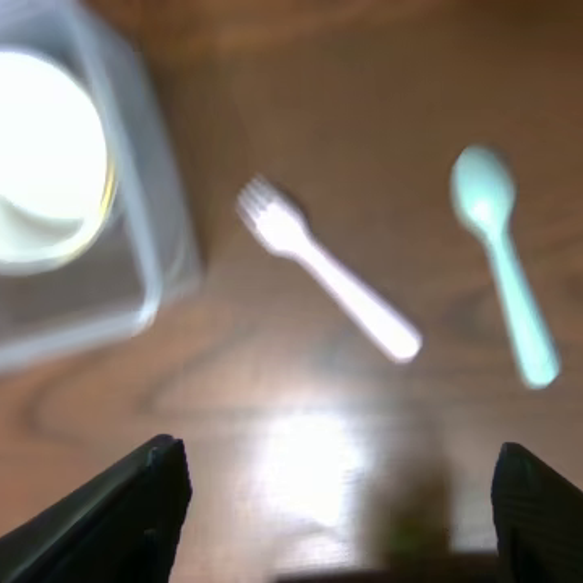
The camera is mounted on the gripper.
<question>Trading the positions of the white fork at (271,217) and the pale mint spoon at (480,180), which of them, the pale mint spoon at (480,180) or the white fork at (271,217), moves to the left?
[A] the white fork
[B] the pale mint spoon</question>
<answer>[B]</answer>
<question>If a box is put right beside the white fork at (271,217) on its right-hand side in the picture, is it horizontally closer to the pale mint spoon at (480,180) than the white fork at (271,217) is?
[A] no
[B] yes</question>
<answer>[B]</answer>
